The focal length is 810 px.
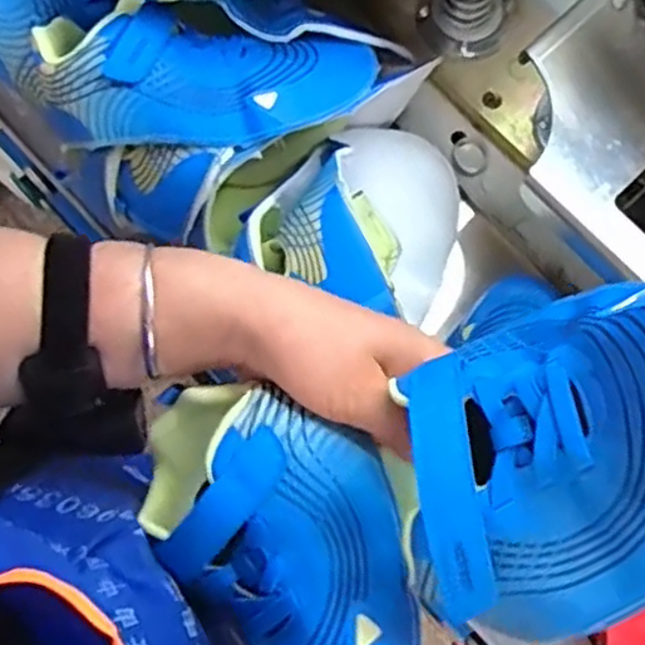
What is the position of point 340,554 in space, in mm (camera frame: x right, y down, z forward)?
(8, 103, 357)

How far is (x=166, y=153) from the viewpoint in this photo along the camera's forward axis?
517 mm

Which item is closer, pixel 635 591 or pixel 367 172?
pixel 635 591

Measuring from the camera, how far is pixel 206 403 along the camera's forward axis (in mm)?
413

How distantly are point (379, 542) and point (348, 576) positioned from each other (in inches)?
0.80

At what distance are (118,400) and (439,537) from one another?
190 mm

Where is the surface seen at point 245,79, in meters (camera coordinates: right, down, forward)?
(-0.048, -0.152, 0.518)

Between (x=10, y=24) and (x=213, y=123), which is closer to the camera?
(x=213, y=123)

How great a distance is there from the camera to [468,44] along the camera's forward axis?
2.060ft

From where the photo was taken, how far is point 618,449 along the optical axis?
0.28m

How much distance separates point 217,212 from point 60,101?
141mm

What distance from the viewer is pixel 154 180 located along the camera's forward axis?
52.8cm

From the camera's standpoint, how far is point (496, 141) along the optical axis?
0.65m

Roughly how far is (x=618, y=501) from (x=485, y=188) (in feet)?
1.28

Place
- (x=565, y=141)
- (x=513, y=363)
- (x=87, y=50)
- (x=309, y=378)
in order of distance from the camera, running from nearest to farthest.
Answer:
(x=513, y=363), (x=309, y=378), (x=565, y=141), (x=87, y=50)

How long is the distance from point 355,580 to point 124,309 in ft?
0.53

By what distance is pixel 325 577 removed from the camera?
35.5cm

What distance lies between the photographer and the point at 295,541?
0.36 meters

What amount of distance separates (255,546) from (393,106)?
1.210 feet

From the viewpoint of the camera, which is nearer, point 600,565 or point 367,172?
point 600,565

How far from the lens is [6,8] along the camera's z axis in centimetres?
55.6

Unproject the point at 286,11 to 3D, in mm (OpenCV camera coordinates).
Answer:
(-24, -216, 575)

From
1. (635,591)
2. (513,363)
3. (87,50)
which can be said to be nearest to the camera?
(635,591)
